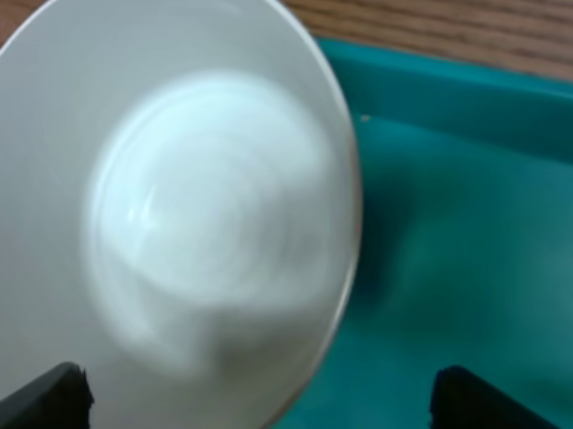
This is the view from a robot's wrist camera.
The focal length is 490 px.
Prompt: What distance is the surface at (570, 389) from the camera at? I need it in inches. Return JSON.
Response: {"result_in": 4.6}

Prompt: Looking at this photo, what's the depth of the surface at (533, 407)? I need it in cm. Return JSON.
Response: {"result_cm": 12.0}

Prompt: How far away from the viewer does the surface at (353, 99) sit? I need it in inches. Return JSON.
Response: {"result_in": 5.4}

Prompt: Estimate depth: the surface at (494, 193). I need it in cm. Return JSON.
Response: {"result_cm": 12.7}

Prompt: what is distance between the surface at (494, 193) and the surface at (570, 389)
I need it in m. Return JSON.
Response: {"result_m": 0.050}

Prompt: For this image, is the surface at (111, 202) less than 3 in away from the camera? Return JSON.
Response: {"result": false}

